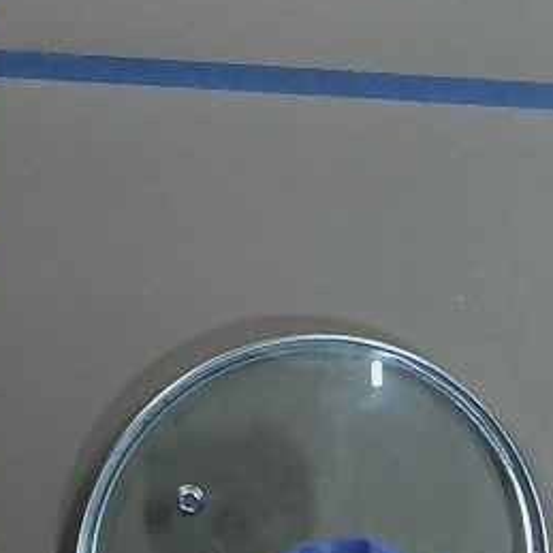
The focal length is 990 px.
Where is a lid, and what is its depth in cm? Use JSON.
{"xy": [312, 515], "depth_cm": 36.7}
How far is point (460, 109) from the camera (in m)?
0.372
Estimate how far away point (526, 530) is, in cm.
37.4
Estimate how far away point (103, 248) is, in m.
0.361
